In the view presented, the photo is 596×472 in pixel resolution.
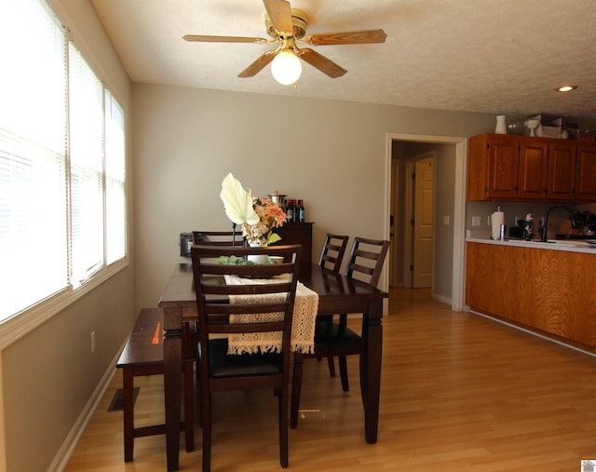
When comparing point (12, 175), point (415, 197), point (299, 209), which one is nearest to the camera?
point (12, 175)

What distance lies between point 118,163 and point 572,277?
4.12 meters

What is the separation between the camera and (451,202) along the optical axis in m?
4.90

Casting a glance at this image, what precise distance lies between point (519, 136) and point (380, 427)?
151 inches

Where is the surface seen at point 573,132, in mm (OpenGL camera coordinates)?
(3411, 1281, -4574)

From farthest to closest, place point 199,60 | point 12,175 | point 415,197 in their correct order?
point 415,197 > point 199,60 > point 12,175

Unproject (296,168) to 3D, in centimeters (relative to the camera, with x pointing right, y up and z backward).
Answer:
(-2, 74, -409)

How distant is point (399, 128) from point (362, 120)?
455 mm

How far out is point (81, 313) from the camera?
2023 millimetres

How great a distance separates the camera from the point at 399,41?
8.84 feet

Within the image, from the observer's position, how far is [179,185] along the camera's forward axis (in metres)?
3.80

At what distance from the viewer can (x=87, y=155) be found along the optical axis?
223cm

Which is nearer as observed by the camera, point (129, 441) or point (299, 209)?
point (129, 441)

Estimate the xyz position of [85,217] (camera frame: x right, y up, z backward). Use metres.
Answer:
(-1.27, 0.11, -2.20)

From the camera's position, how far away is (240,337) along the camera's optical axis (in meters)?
1.63

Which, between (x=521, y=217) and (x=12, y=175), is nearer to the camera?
(x=12, y=175)

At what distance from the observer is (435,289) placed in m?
5.29

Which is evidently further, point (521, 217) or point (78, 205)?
point (521, 217)

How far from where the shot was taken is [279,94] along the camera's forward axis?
3.97 meters

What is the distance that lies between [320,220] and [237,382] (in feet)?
9.05

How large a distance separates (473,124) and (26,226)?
4.63 m

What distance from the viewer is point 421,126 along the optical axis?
437 cm

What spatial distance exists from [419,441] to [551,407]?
101 centimetres
